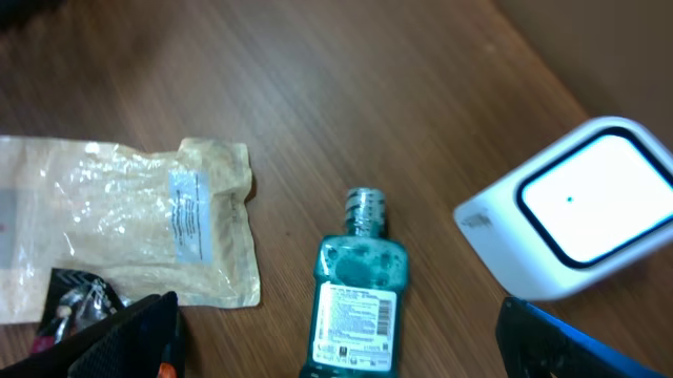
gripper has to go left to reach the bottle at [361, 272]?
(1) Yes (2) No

2

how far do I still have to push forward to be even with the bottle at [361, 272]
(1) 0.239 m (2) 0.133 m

2

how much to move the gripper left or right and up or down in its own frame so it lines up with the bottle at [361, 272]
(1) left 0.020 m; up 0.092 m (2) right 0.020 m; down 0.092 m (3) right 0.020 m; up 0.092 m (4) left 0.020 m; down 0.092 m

2

